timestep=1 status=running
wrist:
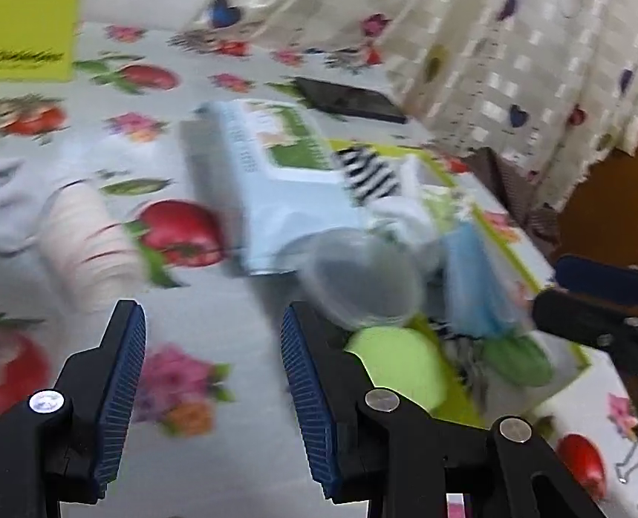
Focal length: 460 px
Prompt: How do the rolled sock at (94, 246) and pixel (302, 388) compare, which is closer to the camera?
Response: Pixel (302, 388).

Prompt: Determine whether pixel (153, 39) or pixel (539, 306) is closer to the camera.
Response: Pixel (539, 306).

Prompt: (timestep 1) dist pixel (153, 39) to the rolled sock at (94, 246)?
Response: 452 millimetres.

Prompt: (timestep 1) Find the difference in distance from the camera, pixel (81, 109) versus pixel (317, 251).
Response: 115 millimetres.

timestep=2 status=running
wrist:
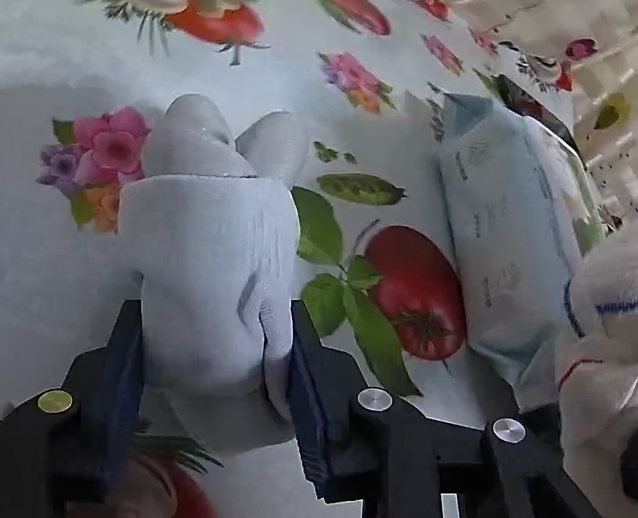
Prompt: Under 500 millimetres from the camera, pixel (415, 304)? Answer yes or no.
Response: Yes.

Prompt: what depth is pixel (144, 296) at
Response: 103 millimetres.

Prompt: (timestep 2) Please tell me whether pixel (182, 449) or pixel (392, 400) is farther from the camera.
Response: Pixel (182, 449).

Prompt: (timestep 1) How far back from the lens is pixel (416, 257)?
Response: 313 millimetres.

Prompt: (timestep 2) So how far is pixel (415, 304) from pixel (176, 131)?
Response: 135 millimetres.

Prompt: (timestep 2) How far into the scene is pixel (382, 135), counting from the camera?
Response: 253 millimetres.

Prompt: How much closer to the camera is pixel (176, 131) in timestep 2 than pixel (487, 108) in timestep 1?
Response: 768 millimetres.

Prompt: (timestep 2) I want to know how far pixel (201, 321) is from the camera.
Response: 99 millimetres.

